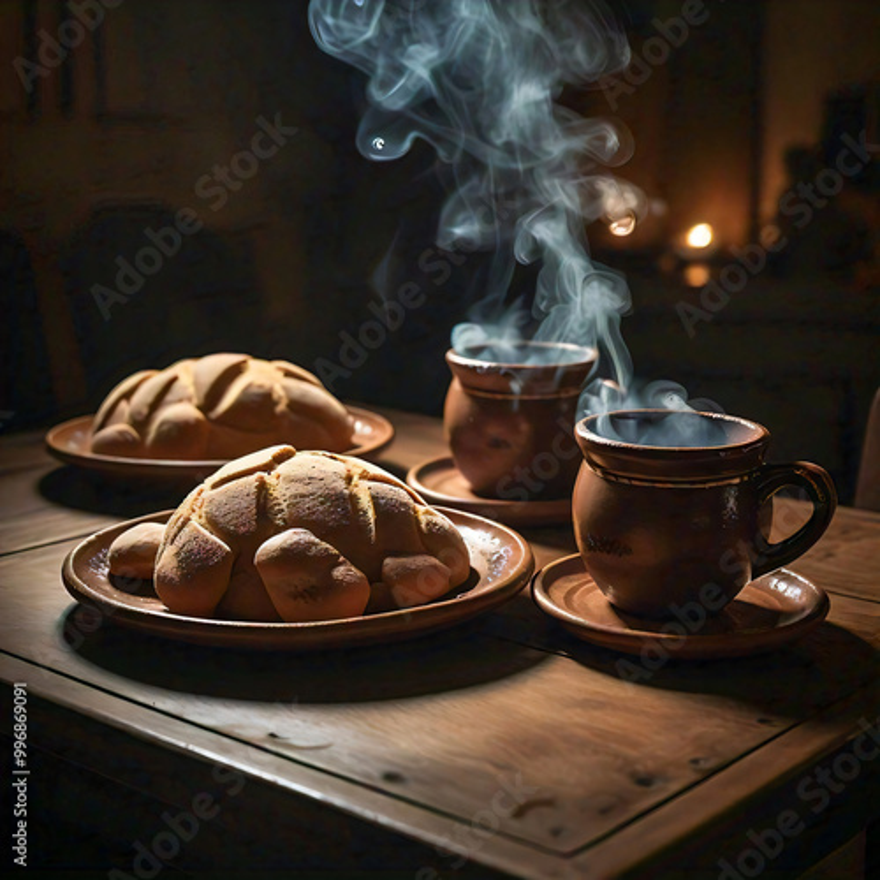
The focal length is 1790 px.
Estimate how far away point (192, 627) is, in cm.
79.0
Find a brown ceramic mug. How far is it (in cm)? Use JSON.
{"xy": [683, 507], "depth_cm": 81.4}
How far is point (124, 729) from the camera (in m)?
0.750
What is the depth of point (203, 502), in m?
0.845
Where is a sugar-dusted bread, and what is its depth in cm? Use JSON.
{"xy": [303, 541], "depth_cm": 80.7}
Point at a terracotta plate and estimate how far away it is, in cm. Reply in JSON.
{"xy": [154, 616], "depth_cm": 79.9}
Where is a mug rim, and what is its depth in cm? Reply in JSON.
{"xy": [673, 449], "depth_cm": 80.8}
